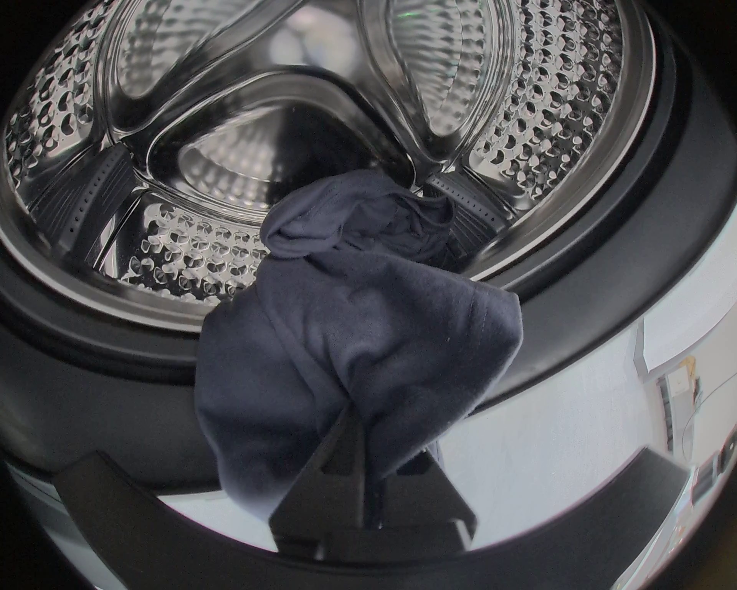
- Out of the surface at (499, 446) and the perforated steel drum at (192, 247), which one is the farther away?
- The surface at (499, 446).
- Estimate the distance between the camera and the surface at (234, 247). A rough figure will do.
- ~23 centimetres.
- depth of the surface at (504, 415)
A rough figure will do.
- ~40 centimetres.
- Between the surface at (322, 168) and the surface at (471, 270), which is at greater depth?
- The surface at (322, 168).
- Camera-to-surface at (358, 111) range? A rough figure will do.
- ~18 centimetres.
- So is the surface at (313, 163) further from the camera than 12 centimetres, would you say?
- Yep.
